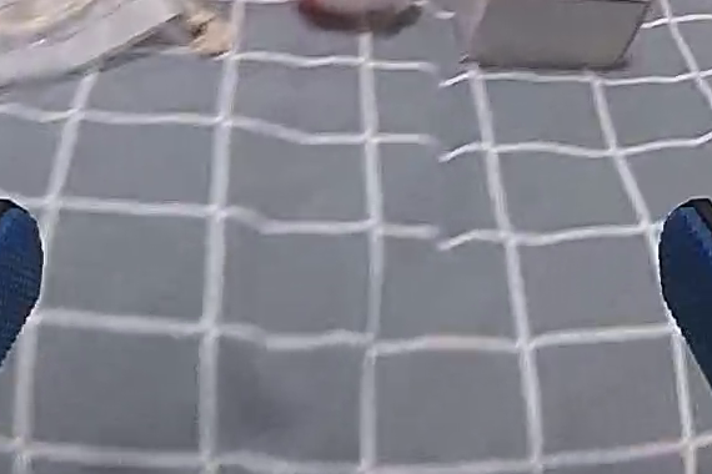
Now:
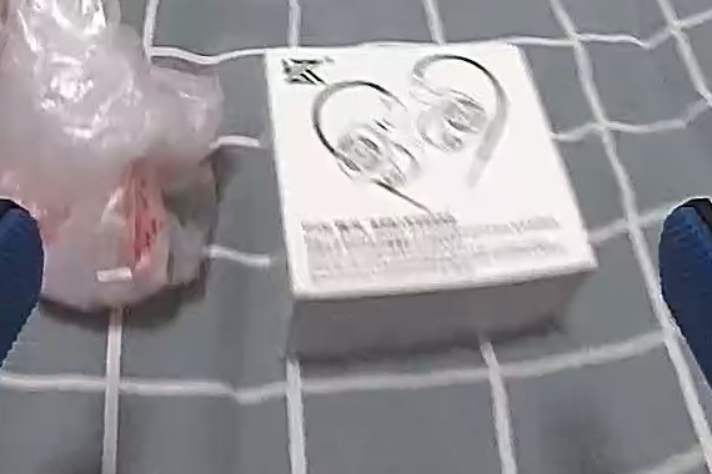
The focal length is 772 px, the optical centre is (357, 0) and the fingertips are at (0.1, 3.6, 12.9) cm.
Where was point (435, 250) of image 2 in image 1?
out of view
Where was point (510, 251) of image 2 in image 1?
out of view
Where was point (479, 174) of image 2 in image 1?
out of view
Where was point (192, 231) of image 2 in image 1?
out of view
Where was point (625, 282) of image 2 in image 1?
[668, 48]
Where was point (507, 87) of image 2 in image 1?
out of view
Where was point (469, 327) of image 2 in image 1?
[574, 54]
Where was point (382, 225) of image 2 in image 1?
out of view
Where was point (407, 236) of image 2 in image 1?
out of view
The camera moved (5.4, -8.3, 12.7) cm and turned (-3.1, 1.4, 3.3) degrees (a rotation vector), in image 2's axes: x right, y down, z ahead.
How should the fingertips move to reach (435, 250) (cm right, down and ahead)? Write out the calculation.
In image 1: out of view, so can't triangulate
Depth by eye ≈ 16.1 cm
Right of the camera ≈ 1.7 cm
Down from the camera ≈ 5.5 cm
From the fingertips = (right, down, depth) - fingertips = (1.7, 5.5, 16.1) - (0.1, 3.6, 12.9) = (1.6, 1.9, 3.2) cm
Would closing now pinch that exact spot? no
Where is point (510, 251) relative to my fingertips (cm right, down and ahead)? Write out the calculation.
In image 1: out of view, so can't triangulate
Depth by eye ≈ 16.3 cm
Right of the camera ≈ 3.4 cm
Down from the camera ≈ 5.6 cm
From the fingertips = (right, down, depth) - fingertips = (3.4, 5.6, 16.3) - (0.1, 3.6, 12.9) = (3.3, 2.0, 3.4) cm
Would closing now pinch that exact spot? no
